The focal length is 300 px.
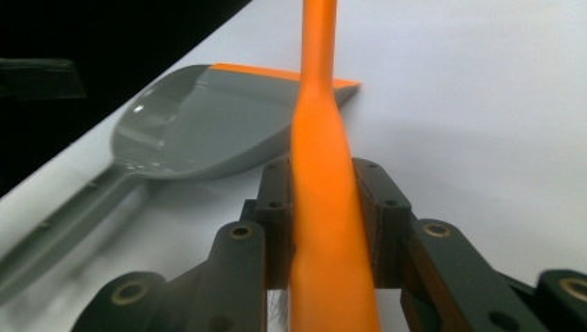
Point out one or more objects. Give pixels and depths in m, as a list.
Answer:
- hand brush (326, 208): 0.083 m

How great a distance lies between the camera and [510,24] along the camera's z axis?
21.1 centimetres

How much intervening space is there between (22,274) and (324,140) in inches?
7.14

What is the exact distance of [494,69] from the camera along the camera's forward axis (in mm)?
189

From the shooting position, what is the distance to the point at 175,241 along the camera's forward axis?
18.6 cm

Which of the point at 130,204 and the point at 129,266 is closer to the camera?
the point at 129,266

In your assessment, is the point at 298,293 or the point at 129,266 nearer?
the point at 298,293

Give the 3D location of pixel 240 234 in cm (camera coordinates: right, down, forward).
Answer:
(-1.2, 1.6, 7.2)

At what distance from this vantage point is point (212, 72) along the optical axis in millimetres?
306

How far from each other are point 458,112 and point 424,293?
0.476 ft

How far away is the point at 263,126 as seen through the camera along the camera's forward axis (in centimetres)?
22.7

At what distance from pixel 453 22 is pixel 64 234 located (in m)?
0.307

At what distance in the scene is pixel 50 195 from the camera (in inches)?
10.79

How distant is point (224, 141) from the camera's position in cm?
23.3

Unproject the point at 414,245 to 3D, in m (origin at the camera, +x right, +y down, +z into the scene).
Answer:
(0.028, 0.018, 0.068)

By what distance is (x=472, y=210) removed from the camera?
137 mm

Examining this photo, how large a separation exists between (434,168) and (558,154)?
54 millimetres

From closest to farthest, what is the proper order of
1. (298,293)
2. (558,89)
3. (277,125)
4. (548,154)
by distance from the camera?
(298,293) → (548,154) → (558,89) → (277,125)
